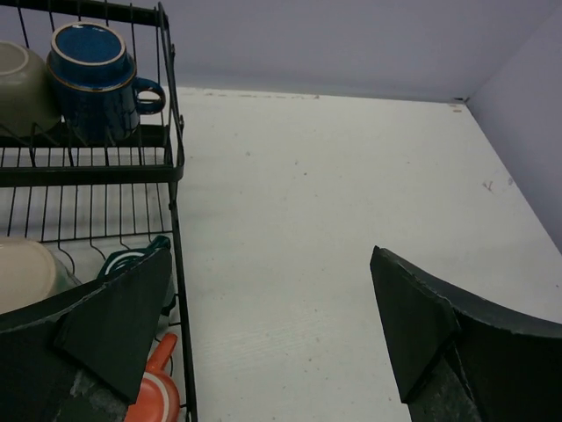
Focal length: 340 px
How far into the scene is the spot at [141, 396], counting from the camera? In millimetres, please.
I'd estimate 281 mm.

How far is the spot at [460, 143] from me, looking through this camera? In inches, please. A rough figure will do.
It's 32 in away.

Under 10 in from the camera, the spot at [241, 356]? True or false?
false

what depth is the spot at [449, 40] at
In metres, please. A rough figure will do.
About 0.75 m from the camera.

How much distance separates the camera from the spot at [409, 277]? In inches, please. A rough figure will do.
I'd estimate 4 in.

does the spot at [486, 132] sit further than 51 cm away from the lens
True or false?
true

